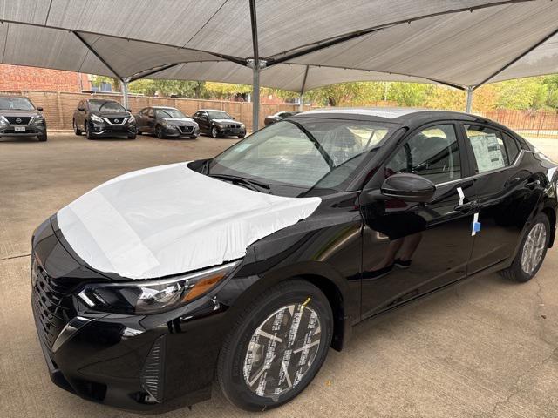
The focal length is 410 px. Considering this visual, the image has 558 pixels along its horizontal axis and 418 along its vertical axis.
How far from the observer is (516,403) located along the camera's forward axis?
2299mm

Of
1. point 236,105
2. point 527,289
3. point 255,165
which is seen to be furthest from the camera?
point 236,105

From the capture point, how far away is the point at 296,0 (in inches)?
293

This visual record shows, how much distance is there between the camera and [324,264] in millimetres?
2109

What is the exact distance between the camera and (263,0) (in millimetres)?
7605

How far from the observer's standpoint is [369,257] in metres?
2.34

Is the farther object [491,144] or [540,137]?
[540,137]

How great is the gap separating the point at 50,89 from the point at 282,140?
117 feet

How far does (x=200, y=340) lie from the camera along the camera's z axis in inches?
69.4

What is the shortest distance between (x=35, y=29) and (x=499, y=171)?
14550 mm

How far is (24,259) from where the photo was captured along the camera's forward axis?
13.5 feet

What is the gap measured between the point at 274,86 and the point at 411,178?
22943 millimetres

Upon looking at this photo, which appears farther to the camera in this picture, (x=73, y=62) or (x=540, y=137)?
(x=540, y=137)

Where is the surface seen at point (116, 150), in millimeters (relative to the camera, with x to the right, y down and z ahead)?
(-5400, -1954, 13602)

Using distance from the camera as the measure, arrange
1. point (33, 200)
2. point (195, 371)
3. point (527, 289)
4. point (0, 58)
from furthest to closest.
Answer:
point (0, 58) → point (33, 200) → point (527, 289) → point (195, 371)

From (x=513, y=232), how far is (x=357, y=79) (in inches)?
722

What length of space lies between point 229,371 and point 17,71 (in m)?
36.2

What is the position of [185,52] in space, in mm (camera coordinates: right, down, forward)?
(-3250, -5427, 14203)

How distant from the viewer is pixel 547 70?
13.9m

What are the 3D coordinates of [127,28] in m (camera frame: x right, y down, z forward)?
(-3.25, -3.89, 8.81)

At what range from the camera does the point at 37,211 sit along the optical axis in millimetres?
5895

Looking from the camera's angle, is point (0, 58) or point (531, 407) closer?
point (531, 407)

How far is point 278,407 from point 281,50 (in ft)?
31.6
